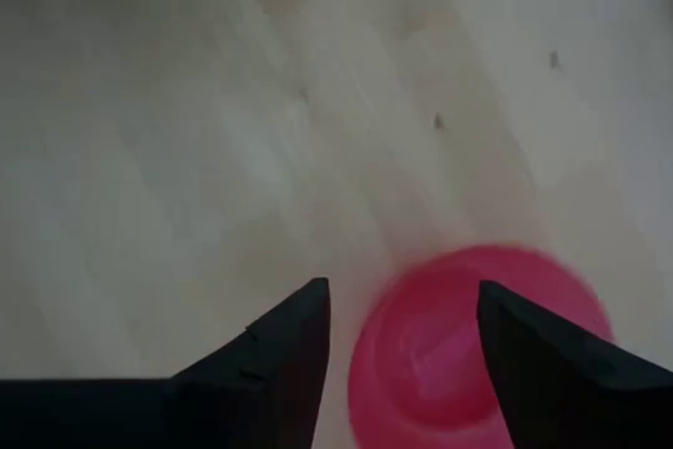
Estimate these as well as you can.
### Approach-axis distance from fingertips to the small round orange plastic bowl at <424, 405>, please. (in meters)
0.069

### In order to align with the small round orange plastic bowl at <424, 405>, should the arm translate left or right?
right

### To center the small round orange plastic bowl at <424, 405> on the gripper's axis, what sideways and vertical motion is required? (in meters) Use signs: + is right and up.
[0.022, -0.106]

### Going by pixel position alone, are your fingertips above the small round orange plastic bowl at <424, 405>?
yes

